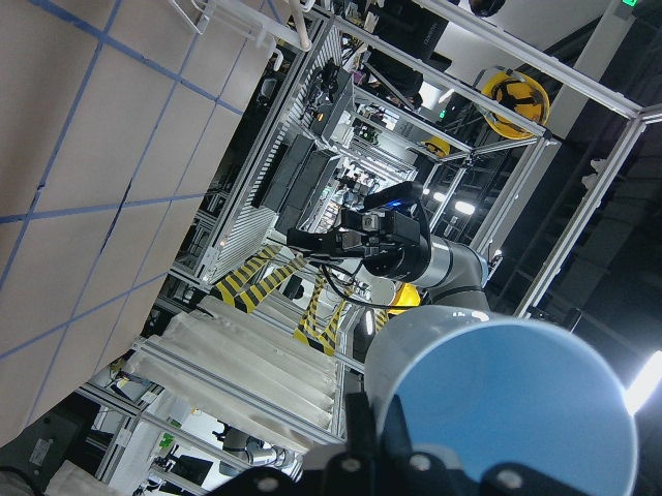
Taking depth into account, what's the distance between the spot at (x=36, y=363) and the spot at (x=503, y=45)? 135.0 centimeters
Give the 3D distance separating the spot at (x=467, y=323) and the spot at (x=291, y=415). 156.6 centimeters
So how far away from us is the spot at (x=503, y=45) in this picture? 133.7 centimeters
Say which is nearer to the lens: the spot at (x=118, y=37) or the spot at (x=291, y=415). The spot at (x=118, y=37)
